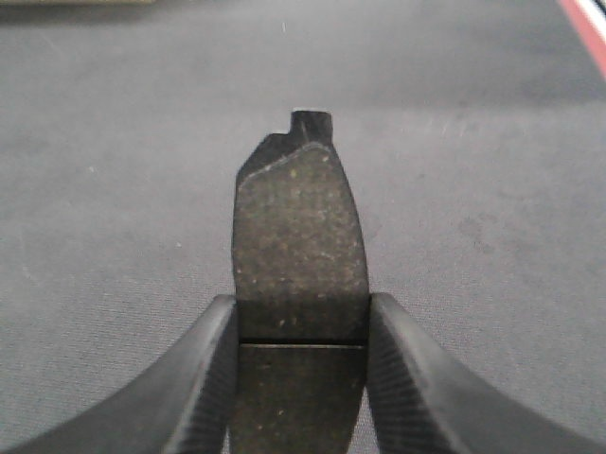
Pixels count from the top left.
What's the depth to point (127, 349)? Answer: That's 37.2 centimeters.
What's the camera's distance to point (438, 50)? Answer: About 68.6 centimeters from the camera.
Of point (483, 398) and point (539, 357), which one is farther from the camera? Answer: The farther one is point (539, 357).
